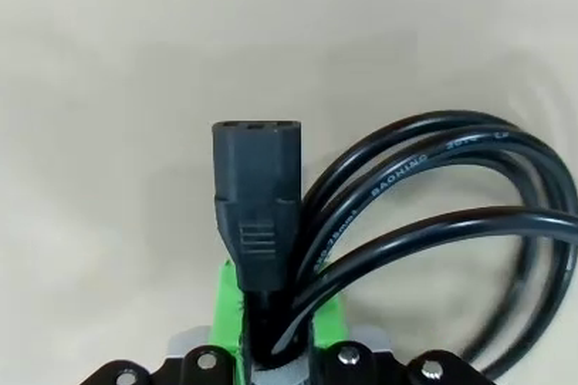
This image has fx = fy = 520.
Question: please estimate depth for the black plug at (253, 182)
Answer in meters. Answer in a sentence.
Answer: The distance from the camera to the black plug at (253, 182) is 0.124 m.

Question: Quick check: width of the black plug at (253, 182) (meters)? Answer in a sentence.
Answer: The real-world width of the black plug at (253, 182) is close to 0.021 m.

